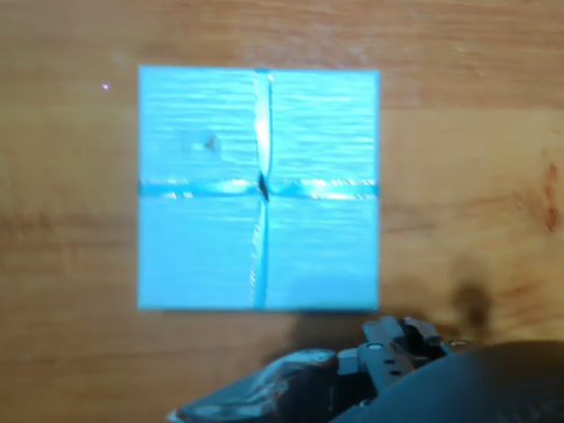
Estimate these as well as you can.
Q: Can you tell how far the spot at pixel 470,282 is from the camera? (in centimeters) Number only.
A: 40.0
Q: How do the spot at pixel 306,237 and the spot at pixel 477,100 compare, which is closer to the camera?
A: spot at pixel 306,237
Q: how far away is the spot at pixel 390,127 from the camera in this shot
(in centimeters) Number only.
A: 40.5
Q: What's the distance to the spot at pixel 302,20 from the camera position? (in centimeters) Number only.
A: 40.9
Q: Find the distance between the spot at pixel 99,26 and the camera. (in centimeters) Number only.
A: 41.6
Q: Estimate depth: the spot at pixel 126,229. (in centimeters) Number only.
A: 41.3
Q: Work out how far the spot at pixel 477,100 is from the spot at pixel 99,26. (in centimeters) Number only.
A: 29.5
Q: what is distance between the spot at pixel 306,237 and the spot at pixel 470,282
(in centimeters) Number only.
A: 15.1
